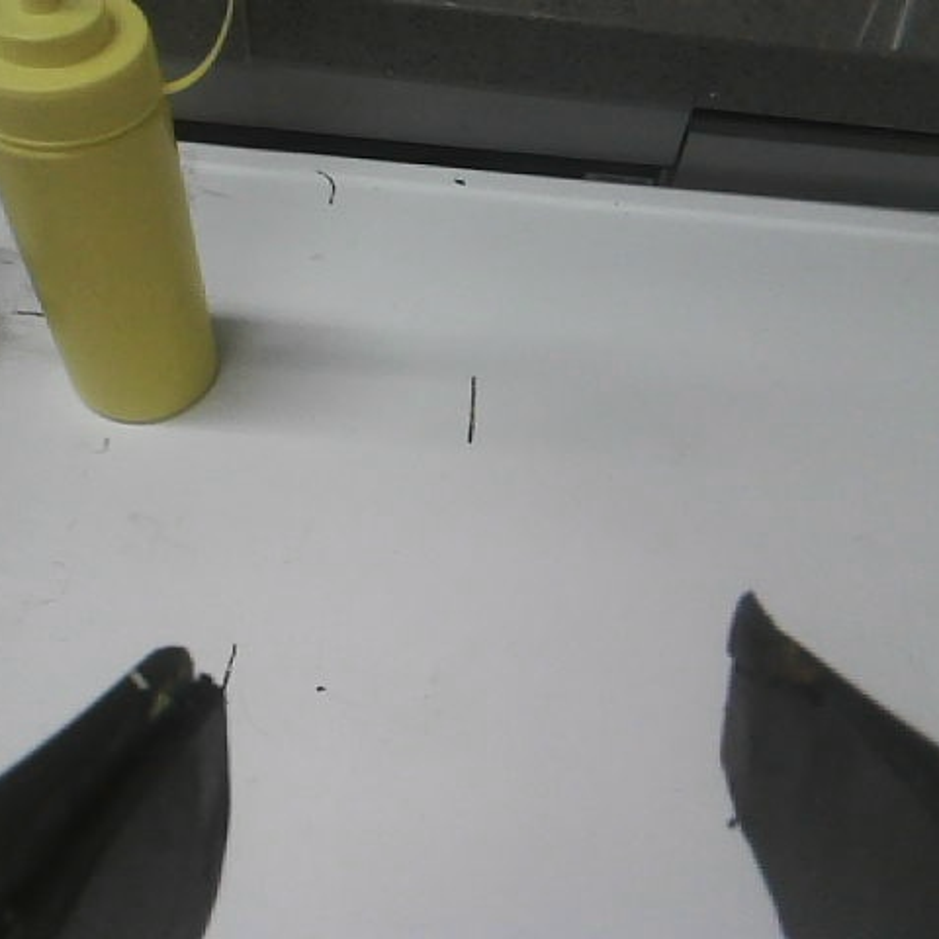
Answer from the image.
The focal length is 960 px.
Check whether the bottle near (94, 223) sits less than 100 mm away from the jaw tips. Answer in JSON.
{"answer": false}
